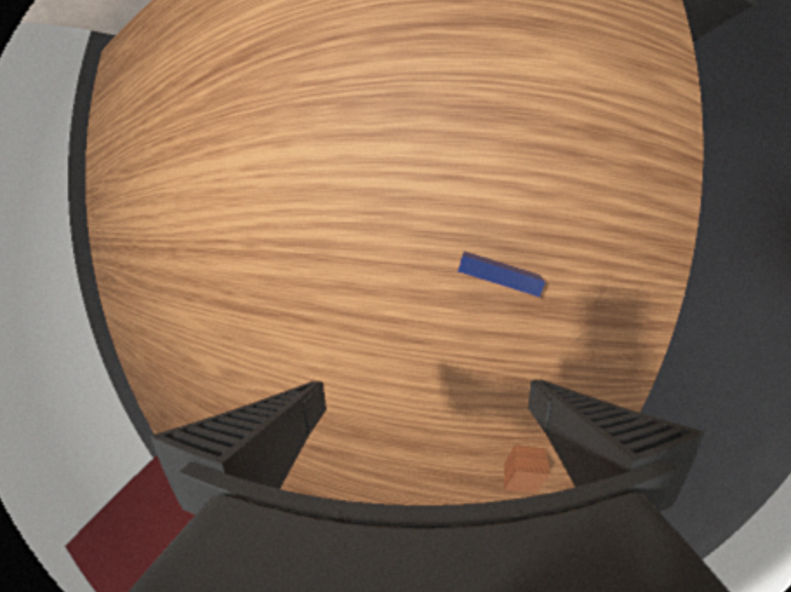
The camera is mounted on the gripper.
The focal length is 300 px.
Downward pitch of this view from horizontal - 65°
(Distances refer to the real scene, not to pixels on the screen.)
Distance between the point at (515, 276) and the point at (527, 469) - 198 millimetres
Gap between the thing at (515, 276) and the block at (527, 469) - 176 millimetres
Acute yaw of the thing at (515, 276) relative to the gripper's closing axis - 15°
